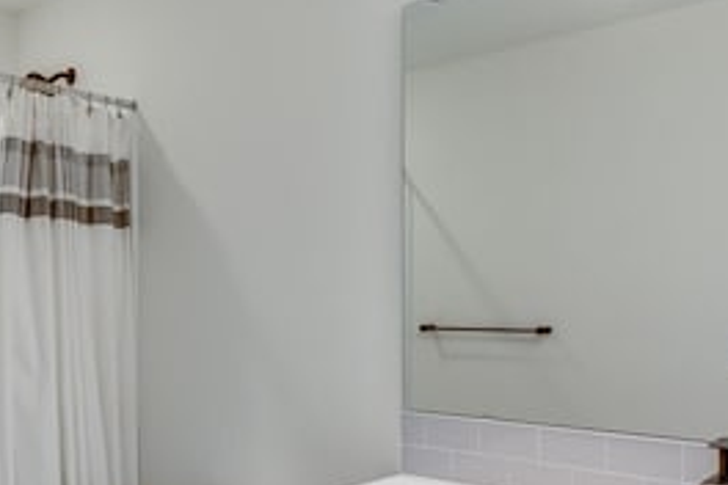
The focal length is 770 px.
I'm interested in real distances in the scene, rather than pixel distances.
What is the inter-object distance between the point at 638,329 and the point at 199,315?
4.35ft

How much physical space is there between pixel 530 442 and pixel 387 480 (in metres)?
0.35

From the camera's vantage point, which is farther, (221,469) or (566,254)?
(221,469)

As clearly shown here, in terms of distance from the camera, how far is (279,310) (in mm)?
2086

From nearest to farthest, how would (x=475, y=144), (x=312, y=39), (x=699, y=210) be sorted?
(x=699, y=210), (x=475, y=144), (x=312, y=39)

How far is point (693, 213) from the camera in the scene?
1407mm

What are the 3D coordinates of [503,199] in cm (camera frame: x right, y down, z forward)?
(31, -9, 168)

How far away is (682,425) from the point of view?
53.2 inches

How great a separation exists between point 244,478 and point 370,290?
70cm

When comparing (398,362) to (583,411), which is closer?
(583,411)

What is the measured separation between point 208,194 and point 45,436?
817 millimetres

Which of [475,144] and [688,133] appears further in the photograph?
[475,144]

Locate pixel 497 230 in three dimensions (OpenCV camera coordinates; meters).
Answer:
(0.30, -0.02, 1.68)

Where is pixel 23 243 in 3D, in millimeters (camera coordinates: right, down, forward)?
(-916, 19, 2173)

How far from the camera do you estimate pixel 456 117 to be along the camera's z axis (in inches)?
69.5

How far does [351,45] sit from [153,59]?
0.85 meters

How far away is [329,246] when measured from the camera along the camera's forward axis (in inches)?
78.2

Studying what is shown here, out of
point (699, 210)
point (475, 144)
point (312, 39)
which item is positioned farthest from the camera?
point (312, 39)

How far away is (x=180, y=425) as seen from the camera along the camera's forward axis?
2332mm

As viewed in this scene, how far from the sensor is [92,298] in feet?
7.61

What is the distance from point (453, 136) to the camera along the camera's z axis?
1.76m

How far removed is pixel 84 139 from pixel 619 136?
1551mm

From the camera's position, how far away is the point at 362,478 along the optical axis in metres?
1.85
